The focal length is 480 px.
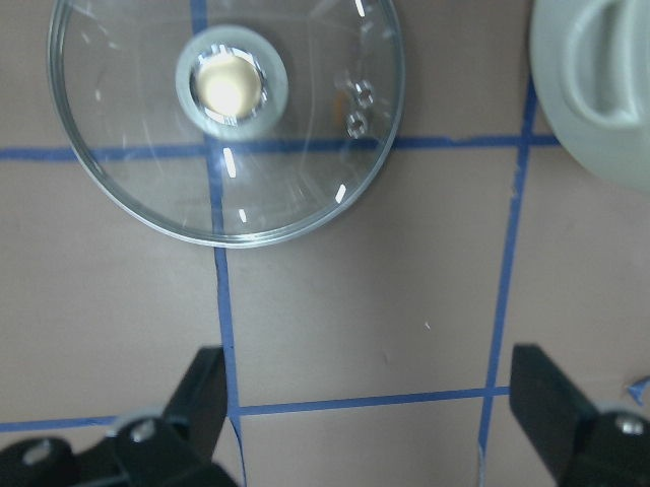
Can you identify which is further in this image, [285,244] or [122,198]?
[285,244]

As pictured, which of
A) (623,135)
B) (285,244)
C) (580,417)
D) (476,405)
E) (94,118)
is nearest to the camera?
(580,417)

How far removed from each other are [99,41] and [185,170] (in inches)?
3.84

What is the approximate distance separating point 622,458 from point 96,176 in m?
0.33

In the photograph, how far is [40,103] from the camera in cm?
31.5

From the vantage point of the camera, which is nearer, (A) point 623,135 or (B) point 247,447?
(A) point 623,135

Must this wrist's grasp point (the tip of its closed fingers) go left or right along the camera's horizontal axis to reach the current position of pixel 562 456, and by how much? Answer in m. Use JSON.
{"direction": "right", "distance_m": 0.041}

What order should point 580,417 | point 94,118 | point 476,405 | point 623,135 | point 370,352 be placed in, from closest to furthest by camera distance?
point 580,417 < point 623,135 < point 94,118 < point 370,352 < point 476,405

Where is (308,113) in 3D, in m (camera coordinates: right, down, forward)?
(-0.018, -0.092, 0.339)

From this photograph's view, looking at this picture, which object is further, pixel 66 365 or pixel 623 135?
pixel 66 365

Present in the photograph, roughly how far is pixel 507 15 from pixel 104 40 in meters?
0.27

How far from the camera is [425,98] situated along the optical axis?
345 mm

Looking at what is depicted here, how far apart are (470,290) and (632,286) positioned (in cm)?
15.1

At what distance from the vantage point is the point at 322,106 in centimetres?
33.8

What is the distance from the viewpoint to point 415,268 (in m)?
0.39

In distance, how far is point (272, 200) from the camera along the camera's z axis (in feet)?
1.17

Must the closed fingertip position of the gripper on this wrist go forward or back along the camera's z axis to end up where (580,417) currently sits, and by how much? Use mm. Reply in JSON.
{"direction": "back", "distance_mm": 52}

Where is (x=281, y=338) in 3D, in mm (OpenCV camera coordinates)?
(-43, 82, 401)

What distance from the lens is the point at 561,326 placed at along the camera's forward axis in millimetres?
431

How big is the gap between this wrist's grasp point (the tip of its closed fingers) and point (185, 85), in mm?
201

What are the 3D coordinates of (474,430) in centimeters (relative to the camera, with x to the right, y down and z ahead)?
(13.8, 18.5, 46.3)

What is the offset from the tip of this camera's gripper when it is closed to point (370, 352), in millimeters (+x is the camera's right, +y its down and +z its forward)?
(21, 59, 257)

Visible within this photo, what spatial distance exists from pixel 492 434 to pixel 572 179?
25.9 centimetres

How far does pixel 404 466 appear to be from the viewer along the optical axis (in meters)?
0.47

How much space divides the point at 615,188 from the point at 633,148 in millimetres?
130

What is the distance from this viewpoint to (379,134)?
350mm

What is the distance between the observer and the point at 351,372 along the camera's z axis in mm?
422
